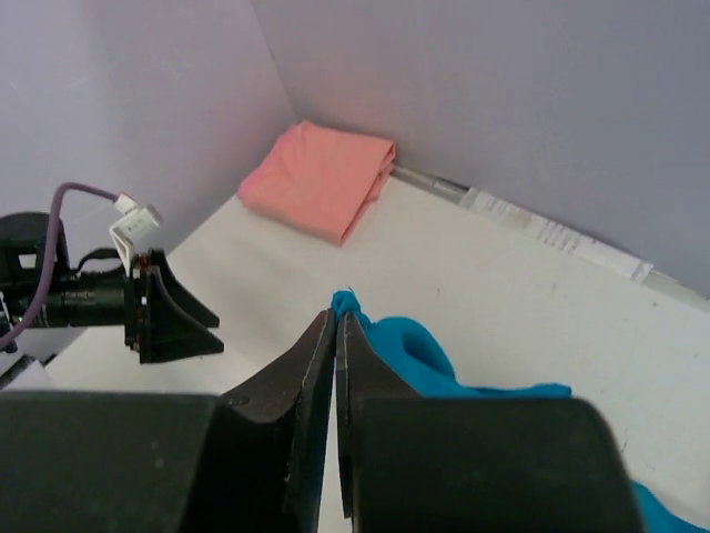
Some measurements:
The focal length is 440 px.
Q1. Can you tell me which is farther away, the point at 154,403 or the point at 192,138?
A1. The point at 192,138

Q2. Depth estimate for the point at 412,434, please.
A2. 3.1 cm

Q3. How much deeper does the point at 495,197 sit in the image than the point at 493,328?
A3. 13.5 cm

Q4. By what amount is the point at 353,227 deeper than the point at 326,351?
A4. 71.1 cm

Q5. Not the pixel distance, the real one: how far is the point at 192,138 from the point at 495,197?
A5. 59.7 cm

Q6. Estimate, in the real 3D scene, the distance from the point at 493,328 to the point at 154,403.
A6. 65.6 cm

